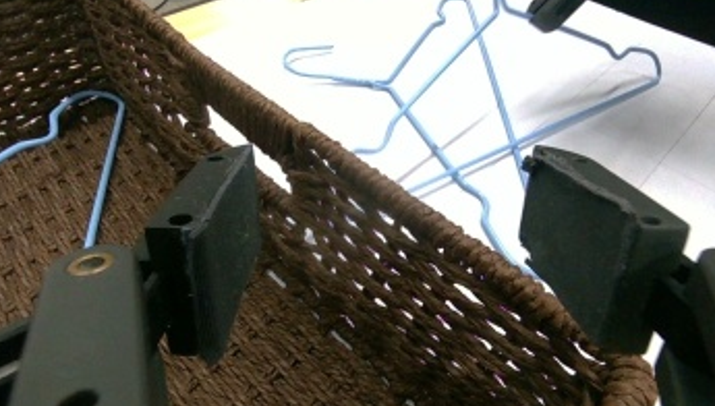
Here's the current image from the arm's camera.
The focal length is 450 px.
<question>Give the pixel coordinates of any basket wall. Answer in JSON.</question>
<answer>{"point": [390, 249]}</answer>
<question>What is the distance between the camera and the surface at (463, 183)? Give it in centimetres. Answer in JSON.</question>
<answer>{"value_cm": 33.0}</answer>
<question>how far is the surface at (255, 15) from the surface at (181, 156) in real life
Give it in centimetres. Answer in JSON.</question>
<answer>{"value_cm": 29.7}</answer>
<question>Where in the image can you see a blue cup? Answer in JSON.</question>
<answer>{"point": null}</answer>
